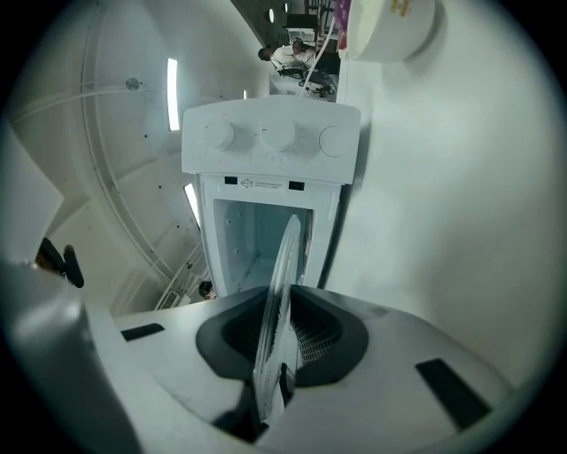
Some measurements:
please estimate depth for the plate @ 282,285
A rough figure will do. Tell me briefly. It's roughly 0.10 m from the lens.
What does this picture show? It shows a gripper holding a clear plate-like disc in front of an open white appliance that looks like a microwave.
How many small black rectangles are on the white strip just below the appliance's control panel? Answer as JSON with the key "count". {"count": 2}
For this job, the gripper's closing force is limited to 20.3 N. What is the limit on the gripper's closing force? The closing force is limited to 20.3 N.
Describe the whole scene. A wide, round-edged view shows a gripper holding a clear, thin disc like a glass plate, seen nearly edge-on, in front of an open white appliance that looks like a microwave. The appliance has round controls on its panel and stands beside a plain white surface. People can be seen in the background at the top, and there are bright strip lights on the left.
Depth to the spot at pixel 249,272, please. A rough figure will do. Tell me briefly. Close to 0.43 m.
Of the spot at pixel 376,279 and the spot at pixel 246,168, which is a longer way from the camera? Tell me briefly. The spot at pixel 246,168 is farther.
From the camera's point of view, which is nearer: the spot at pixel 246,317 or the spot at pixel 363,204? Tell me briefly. The spot at pixel 246,317, by the look of it.
